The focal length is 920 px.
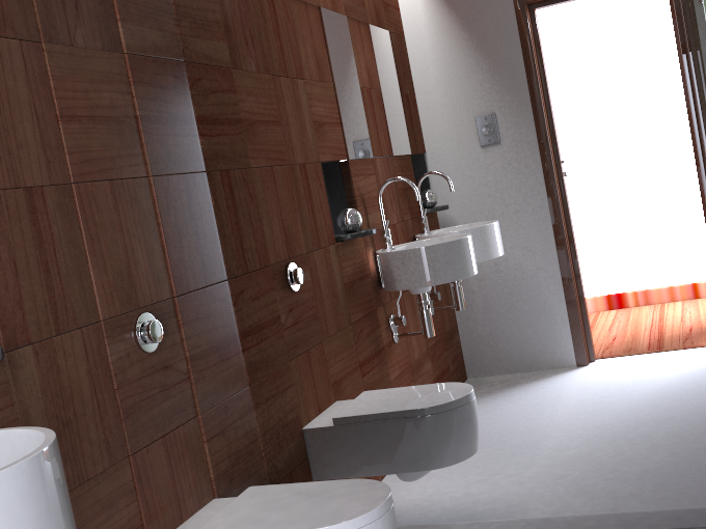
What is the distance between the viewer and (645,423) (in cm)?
234

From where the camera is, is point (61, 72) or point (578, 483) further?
point (578, 483)

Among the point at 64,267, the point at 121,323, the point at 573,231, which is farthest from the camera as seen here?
the point at 573,231

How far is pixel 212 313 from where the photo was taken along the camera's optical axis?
101 inches

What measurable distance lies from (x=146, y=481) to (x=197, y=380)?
1.12ft

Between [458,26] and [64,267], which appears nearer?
[64,267]

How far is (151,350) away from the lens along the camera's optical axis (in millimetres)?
2260

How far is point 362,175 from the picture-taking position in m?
2.50

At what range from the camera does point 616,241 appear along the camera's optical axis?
7.56ft

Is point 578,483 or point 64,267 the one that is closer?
point 64,267

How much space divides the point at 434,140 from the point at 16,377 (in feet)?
3.90

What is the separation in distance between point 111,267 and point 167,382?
1.11ft

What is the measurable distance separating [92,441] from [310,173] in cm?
94

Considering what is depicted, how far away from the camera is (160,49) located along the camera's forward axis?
8.26 feet

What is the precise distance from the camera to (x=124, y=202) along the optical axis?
2.26 m

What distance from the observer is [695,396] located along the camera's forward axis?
229cm

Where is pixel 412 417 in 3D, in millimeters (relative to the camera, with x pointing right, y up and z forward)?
(166, -424, 2552)

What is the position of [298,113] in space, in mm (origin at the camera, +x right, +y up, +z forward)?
(-150, 417, 2540)

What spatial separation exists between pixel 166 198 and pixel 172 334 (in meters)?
0.36

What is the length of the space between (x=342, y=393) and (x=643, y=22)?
127cm

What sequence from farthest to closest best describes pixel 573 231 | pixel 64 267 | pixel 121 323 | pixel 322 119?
pixel 322 119 → pixel 573 231 → pixel 121 323 → pixel 64 267

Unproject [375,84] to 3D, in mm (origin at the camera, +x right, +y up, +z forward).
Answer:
(60, 482, 2456)

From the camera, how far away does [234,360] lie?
8.66 ft
